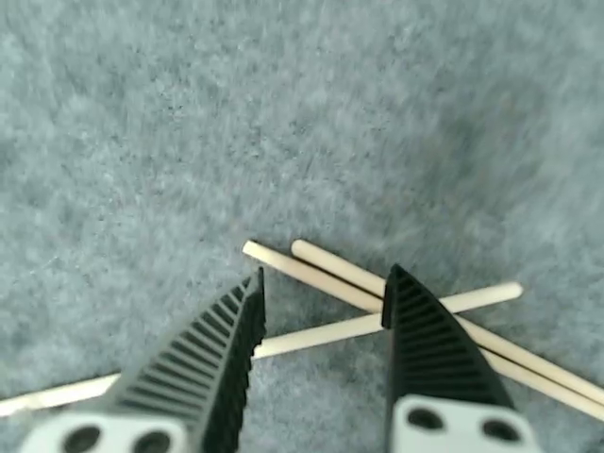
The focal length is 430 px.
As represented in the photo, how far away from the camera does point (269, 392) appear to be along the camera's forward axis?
155 millimetres

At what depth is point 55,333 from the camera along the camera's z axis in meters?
0.143

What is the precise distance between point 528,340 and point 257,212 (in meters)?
0.115

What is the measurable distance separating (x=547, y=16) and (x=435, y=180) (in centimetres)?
6.7

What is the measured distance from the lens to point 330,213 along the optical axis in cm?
14.9

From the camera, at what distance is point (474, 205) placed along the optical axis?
154 mm

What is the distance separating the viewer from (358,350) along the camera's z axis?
0.158m

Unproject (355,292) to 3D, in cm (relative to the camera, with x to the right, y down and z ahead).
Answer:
(1.9, 2.3, 15.1)

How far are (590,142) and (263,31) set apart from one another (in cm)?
12.2

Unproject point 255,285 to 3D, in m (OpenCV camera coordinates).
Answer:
(-0.013, 0.016, 0.118)

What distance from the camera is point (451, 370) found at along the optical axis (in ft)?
0.282

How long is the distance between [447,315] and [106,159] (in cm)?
11.3

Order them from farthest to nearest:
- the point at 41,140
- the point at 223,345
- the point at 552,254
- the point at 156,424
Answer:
the point at 552,254, the point at 41,140, the point at 223,345, the point at 156,424

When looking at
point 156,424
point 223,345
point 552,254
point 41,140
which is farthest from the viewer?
point 552,254

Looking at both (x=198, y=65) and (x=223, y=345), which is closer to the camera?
(x=223, y=345)

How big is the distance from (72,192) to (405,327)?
0.111m

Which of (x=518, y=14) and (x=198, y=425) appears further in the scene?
(x=518, y=14)

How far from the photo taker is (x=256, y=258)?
0.484ft

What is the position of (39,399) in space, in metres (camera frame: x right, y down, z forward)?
(-0.088, 0.057, 0.142)

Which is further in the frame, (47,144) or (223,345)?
(47,144)

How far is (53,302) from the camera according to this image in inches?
5.59

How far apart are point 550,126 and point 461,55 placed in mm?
42

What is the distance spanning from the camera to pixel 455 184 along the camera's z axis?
15.2cm
